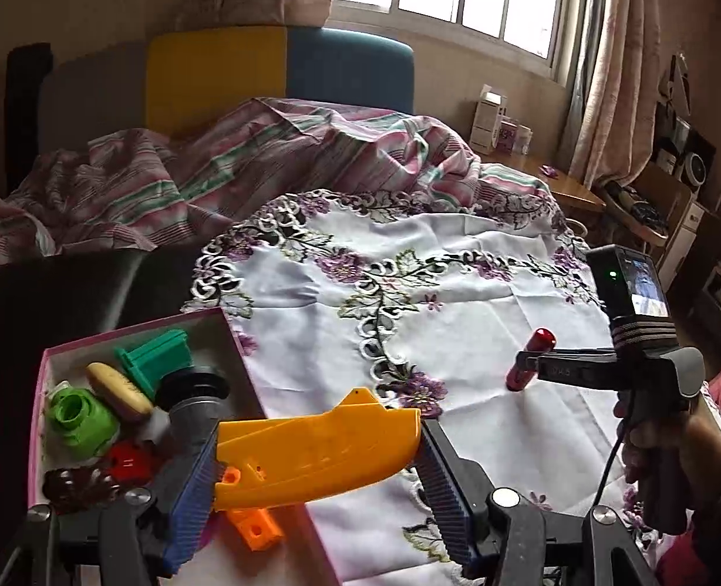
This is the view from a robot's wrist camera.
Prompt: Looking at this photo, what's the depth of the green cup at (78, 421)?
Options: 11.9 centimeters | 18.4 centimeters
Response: 18.4 centimeters

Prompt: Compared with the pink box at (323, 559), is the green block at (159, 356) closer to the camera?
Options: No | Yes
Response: No

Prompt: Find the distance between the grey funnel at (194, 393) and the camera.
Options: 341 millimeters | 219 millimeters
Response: 219 millimeters

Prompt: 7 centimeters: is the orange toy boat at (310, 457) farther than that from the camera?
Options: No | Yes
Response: Yes

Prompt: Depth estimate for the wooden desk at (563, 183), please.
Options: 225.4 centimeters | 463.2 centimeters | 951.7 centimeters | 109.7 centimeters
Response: 109.7 centimeters

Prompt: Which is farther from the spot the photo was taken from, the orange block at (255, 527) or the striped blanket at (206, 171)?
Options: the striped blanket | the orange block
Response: the striped blanket

